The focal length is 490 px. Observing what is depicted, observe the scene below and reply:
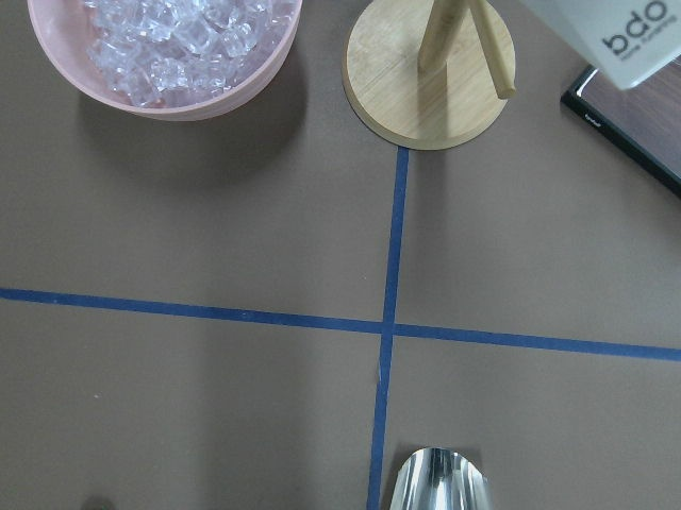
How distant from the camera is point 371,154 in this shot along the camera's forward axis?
432mm

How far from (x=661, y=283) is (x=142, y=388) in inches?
17.74

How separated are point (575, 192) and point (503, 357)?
0.155m

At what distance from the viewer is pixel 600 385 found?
411 mm

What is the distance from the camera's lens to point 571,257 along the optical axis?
420mm

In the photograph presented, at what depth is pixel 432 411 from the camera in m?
0.412

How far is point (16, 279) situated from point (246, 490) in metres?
0.270

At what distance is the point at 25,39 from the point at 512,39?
44.2cm

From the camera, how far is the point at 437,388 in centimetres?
41.4

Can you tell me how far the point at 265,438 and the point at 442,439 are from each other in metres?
0.148

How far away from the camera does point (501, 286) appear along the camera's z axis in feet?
1.377

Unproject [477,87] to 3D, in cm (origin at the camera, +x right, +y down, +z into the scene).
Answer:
(11.7, -14.3, 42.4)

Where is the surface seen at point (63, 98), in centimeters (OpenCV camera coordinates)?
(-25.1, -14.0, 44.2)

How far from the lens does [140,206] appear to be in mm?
432

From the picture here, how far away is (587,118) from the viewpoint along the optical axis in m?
0.426

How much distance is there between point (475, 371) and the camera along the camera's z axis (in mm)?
414

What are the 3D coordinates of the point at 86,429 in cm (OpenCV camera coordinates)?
(-21.7, 15.0, 41.7)

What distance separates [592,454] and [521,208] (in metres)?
0.213
